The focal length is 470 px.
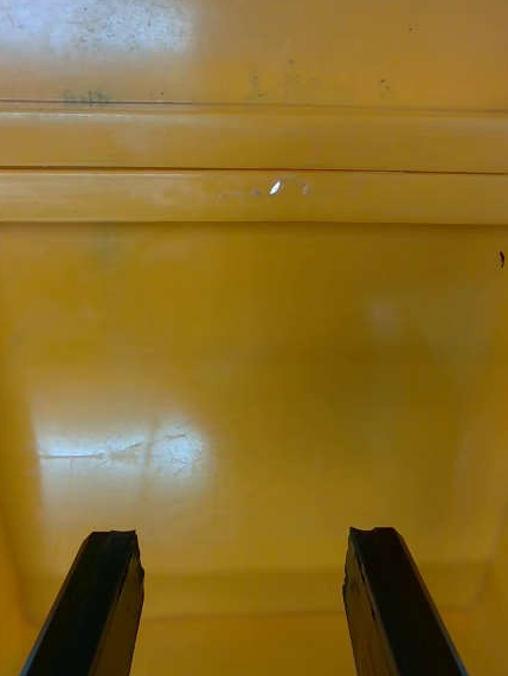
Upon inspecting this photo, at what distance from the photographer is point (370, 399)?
0.816 feet

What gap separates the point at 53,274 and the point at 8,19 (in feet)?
0.327

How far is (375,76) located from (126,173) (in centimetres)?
11.6

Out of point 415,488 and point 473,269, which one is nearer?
point 473,269

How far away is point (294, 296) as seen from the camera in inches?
8.72

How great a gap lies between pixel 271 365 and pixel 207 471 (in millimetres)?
75

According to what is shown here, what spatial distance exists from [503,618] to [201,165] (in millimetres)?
335

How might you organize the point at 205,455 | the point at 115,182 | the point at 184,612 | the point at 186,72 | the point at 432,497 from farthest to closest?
the point at 184,612 > the point at 432,497 > the point at 205,455 > the point at 186,72 > the point at 115,182

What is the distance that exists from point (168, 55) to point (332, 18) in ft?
0.212

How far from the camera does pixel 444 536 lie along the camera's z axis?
296 millimetres

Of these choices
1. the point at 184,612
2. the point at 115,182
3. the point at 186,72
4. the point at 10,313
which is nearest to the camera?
the point at 115,182

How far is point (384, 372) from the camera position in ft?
0.794

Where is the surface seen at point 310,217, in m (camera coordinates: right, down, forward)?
(0.017, -0.037, 0.141)

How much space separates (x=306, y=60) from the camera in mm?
180

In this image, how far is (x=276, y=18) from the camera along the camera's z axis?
17.4cm

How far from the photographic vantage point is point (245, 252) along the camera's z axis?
211mm

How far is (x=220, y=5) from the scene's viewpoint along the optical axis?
0.560 ft

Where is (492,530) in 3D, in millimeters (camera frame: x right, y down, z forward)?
(150, 122, 296)

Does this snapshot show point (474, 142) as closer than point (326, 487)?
Yes

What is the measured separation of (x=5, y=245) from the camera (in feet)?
0.665

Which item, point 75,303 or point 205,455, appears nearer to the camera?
point 75,303

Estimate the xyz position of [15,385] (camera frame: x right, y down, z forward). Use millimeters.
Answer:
(-120, 24, 232)

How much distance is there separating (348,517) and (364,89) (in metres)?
0.231
